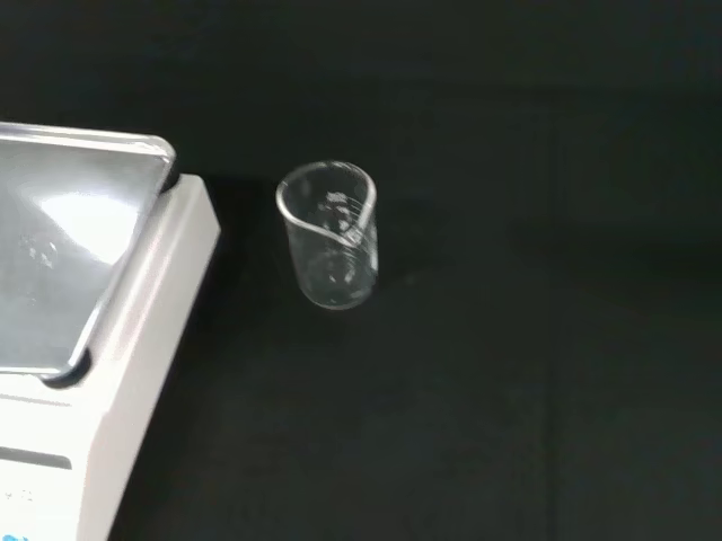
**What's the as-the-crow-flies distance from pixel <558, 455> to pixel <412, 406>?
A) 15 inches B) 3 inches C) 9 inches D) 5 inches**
B)

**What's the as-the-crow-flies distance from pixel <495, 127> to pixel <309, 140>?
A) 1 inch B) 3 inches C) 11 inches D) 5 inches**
D)

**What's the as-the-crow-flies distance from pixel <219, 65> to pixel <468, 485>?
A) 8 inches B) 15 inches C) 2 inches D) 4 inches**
B)

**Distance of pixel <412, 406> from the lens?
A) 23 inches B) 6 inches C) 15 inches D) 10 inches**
C)

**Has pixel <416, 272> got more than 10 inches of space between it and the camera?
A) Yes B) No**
A)

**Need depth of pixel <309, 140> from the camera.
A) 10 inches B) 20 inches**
B)

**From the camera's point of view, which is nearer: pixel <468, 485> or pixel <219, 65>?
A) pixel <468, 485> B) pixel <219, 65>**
A)

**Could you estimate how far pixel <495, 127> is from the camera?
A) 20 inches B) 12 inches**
A)

